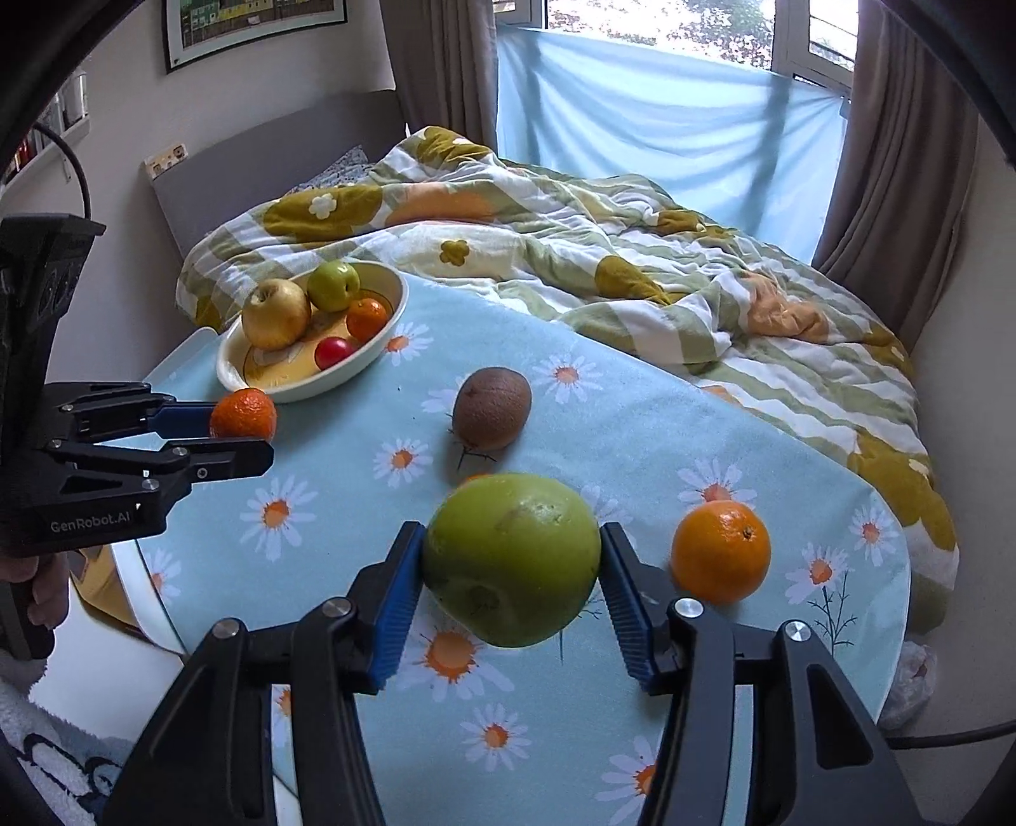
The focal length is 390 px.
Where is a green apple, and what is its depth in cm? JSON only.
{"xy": [509, 560], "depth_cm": 9.7}
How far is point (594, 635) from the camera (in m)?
0.19
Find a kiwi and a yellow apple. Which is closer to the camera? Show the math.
Kiwi: at (492, 408), depth ~ 24.3 cm
Yellow apple: at (277, 311), depth ~ 29.7 cm
Comparison: 24.3 < 29.7
Closer to the camera: kiwi
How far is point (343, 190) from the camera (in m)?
0.81
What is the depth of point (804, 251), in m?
0.99
